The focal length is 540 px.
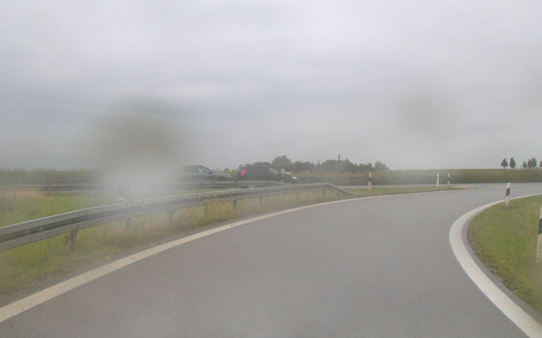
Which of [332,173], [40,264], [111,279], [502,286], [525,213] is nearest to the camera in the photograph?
[111,279]

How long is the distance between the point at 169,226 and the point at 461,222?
8214 mm

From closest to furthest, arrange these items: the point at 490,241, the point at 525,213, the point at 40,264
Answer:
the point at 40,264, the point at 490,241, the point at 525,213

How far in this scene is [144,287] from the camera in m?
6.49

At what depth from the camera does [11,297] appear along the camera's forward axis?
5.78 m

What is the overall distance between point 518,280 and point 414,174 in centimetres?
4450

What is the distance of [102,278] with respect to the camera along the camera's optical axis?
684cm

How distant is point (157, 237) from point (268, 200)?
9.05m

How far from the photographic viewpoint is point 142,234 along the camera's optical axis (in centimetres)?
1076

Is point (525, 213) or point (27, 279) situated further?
point (525, 213)

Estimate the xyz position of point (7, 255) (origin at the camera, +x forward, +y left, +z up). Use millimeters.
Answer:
(8087, 3934, -1233)

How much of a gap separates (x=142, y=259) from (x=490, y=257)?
6023mm

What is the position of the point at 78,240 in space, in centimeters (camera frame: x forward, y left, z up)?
(892, 317, -112)

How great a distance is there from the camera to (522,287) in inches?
292

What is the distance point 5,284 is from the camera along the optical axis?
6532 millimetres

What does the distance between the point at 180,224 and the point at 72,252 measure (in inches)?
139

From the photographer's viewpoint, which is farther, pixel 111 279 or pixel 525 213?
pixel 525 213

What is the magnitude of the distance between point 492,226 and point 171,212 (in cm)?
834

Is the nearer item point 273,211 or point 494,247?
point 494,247

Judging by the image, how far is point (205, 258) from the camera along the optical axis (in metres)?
8.39

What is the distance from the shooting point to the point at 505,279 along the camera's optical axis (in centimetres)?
774

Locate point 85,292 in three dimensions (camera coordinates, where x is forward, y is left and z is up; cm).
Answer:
(606, 207, -132)

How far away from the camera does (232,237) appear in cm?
1097
